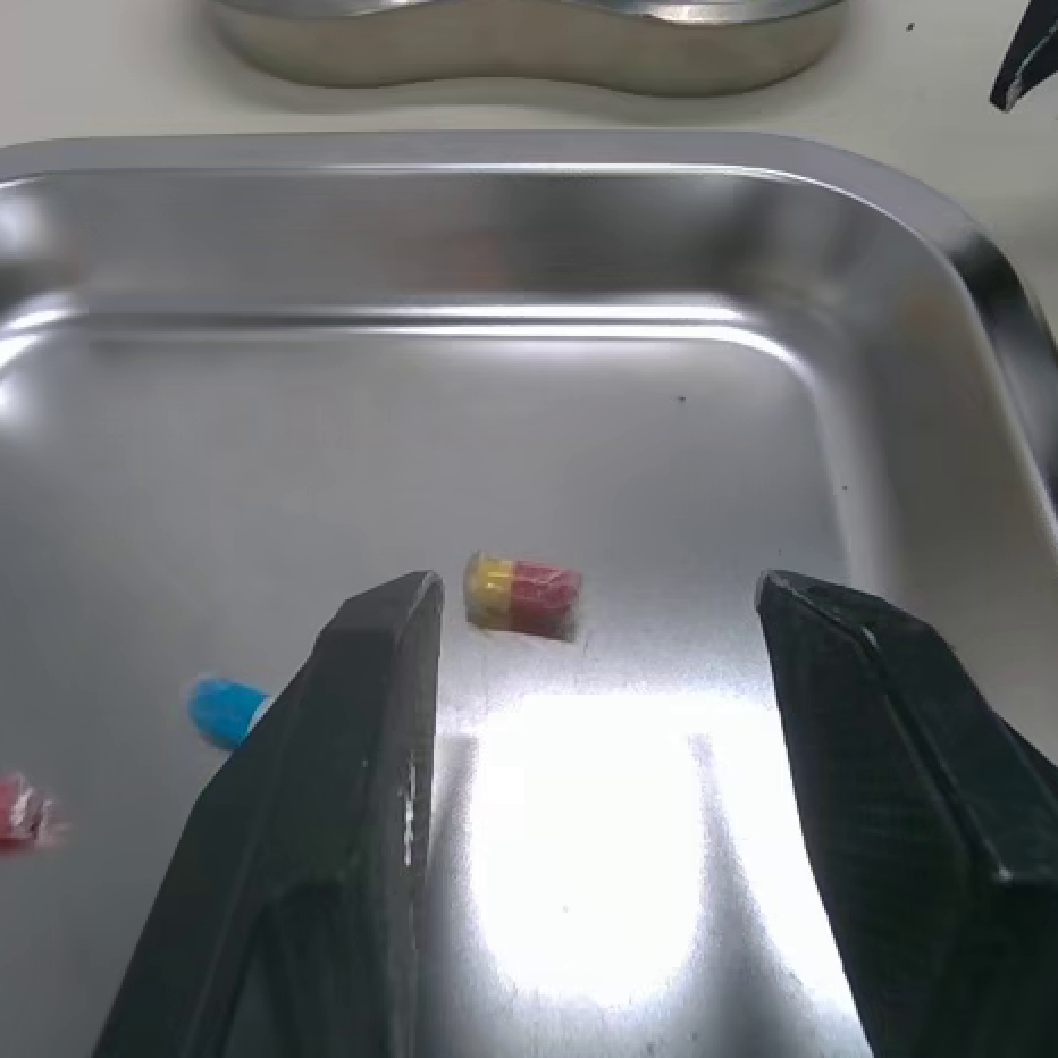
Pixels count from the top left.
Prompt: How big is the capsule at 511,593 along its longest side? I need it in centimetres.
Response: I'd say 1.7 centimetres.

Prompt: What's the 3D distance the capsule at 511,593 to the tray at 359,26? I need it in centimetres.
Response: It's about 14.3 centimetres.

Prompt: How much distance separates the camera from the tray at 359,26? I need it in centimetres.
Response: It's about 19.7 centimetres away.

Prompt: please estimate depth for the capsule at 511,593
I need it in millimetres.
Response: It's 130 millimetres away.

